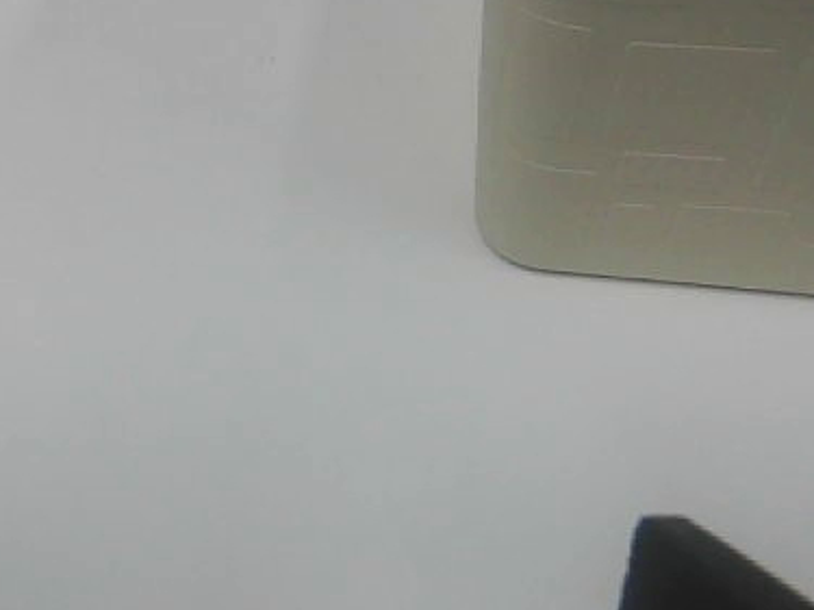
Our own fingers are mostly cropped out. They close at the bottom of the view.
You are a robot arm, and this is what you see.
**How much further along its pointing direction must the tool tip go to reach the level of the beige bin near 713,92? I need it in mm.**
269 mm.

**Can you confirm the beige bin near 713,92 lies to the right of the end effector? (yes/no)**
Yes.

